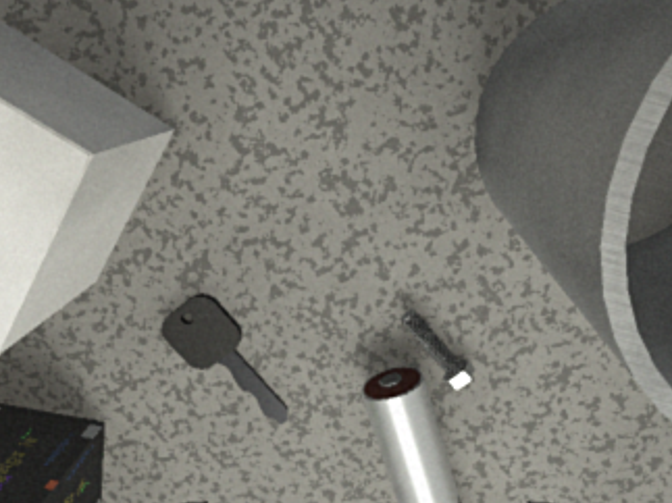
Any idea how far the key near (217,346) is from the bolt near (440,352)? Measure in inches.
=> Best guess: 2.9 inches.
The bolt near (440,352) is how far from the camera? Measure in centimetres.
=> The bolt near (440,352) sits about 19.7 centimetres away.
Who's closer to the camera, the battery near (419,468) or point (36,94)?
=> Should be point (36,94).
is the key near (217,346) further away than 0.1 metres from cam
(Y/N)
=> Y.
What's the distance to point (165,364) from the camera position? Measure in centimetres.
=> About 21.3 centimetres.
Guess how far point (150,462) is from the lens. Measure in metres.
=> 0.225 metres, roughly.
